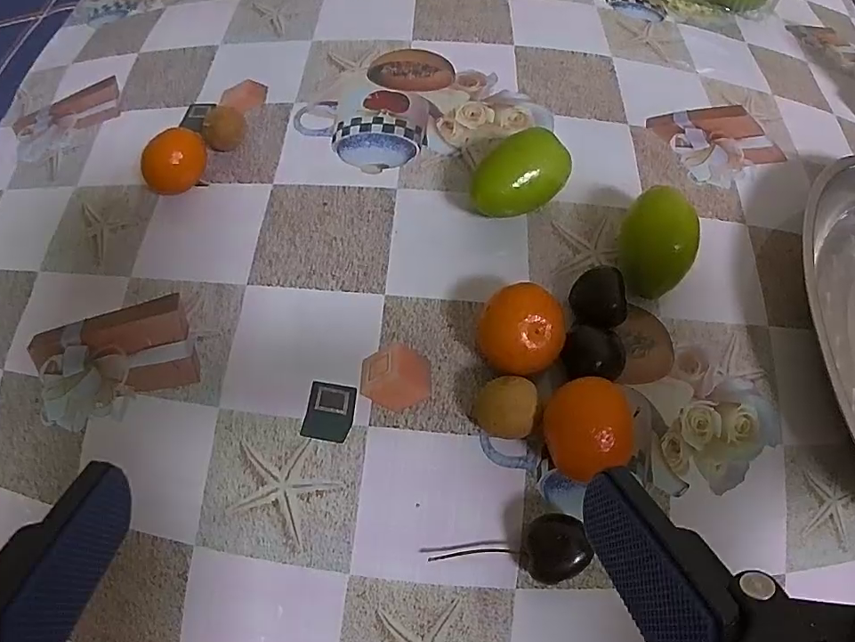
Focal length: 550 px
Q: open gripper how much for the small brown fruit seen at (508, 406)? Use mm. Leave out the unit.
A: 26
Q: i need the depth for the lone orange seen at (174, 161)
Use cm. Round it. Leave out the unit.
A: 27
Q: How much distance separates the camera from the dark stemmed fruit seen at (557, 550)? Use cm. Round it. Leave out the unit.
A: 18
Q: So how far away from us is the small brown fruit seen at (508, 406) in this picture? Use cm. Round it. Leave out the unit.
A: 20
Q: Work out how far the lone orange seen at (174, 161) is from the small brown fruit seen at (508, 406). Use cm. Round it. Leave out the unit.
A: 20
